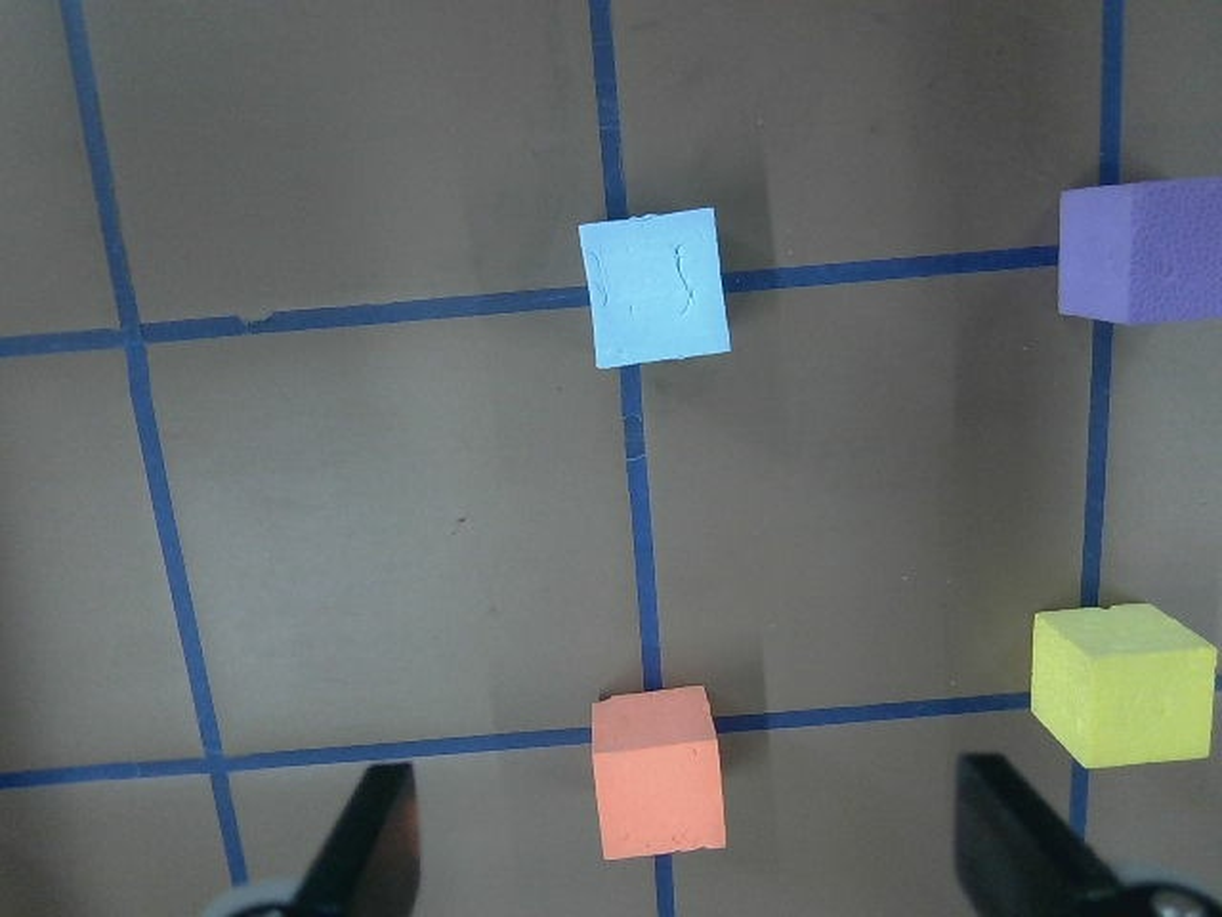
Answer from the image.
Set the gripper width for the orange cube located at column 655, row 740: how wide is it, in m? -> It's about 0.059 metres across.
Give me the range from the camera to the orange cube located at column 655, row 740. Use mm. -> Close to 434 millimetres.
